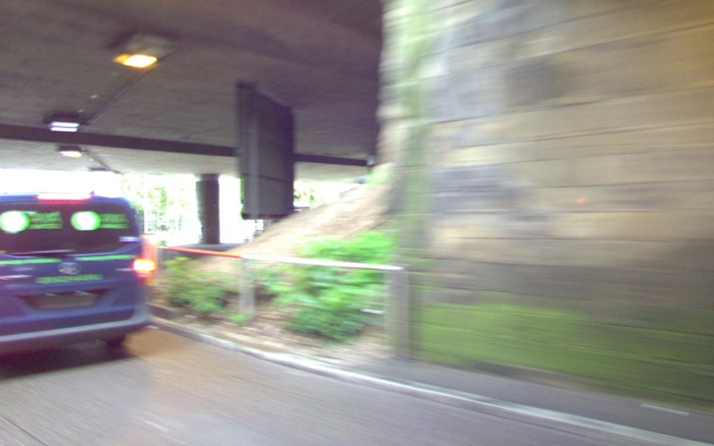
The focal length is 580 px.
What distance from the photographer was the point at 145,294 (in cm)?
643

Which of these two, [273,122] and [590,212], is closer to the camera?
[590,212]

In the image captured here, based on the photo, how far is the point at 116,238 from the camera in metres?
6.13

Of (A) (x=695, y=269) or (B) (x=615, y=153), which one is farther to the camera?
(B) (x=615, y=153)

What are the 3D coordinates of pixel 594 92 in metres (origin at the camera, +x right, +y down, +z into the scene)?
(1.88, -1.00, 4.57)

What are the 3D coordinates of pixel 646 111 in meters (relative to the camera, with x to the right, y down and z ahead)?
(2.13, -0.80, 4.27)

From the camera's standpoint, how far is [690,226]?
13.5 feet

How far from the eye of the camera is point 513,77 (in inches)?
199

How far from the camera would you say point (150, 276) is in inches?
259

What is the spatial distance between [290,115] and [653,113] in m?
12.0

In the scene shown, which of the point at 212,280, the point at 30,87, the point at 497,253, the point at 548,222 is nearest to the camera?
the point at 548,222

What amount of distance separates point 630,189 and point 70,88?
39.7 feet

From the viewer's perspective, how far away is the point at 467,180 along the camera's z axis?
17.5ft

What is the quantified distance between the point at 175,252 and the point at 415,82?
17.1 feet

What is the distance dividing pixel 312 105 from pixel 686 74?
37.8 ft

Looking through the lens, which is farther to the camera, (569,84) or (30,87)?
(30,87)

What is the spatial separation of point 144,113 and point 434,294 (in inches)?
484

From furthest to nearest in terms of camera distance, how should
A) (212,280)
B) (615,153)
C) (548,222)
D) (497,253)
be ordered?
(212,280)
(497,253)
(548,222)
(615,153)

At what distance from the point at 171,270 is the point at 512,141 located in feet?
18.6

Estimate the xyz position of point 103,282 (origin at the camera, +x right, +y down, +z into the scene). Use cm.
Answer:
(-264, 60, 609)

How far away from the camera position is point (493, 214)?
16.9 feet

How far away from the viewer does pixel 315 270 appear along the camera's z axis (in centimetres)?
684

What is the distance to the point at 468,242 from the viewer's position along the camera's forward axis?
210 inches
